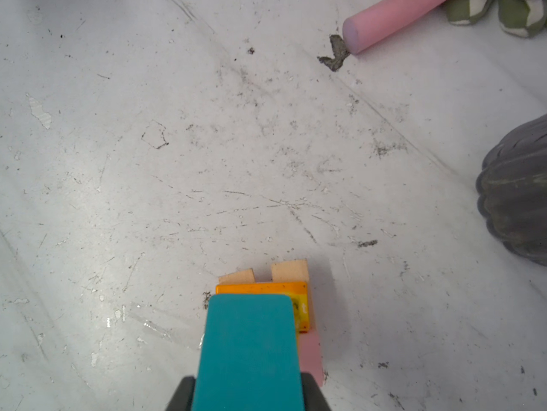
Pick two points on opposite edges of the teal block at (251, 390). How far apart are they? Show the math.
Real span ~ 2.9 cm
Edge pixels: (194, 390), (302, 390)
Span in pixels = 302 - 194 = 108 px
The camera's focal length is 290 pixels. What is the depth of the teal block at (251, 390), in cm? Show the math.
Distance = focal length * real span / span in pixels = 290 * 2.9 / 108 = 7.8 cm
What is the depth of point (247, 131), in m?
0.243
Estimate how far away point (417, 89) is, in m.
0.238
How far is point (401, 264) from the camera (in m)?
0.221
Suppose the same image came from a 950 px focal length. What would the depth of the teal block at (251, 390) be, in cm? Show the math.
Distance = focal length * real span / span in pixels = 950 * 2.9 / 108 = 25.5 cm
